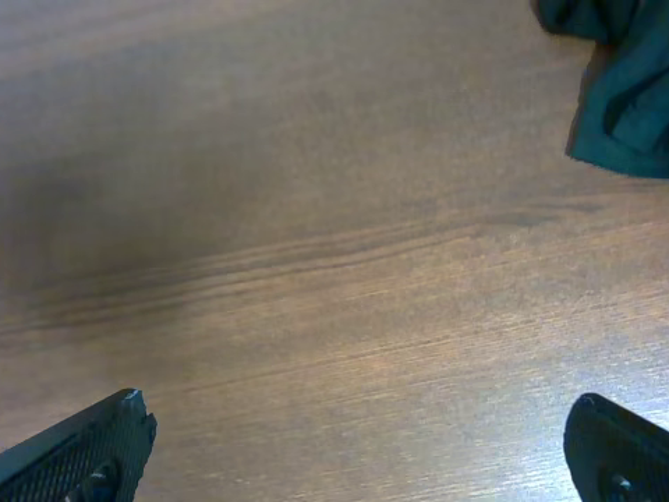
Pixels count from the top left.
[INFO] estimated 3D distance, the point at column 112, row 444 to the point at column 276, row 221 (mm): 308
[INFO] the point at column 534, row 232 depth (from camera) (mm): 352
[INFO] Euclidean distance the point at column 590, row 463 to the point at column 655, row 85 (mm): 370
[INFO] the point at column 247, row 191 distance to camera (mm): 397
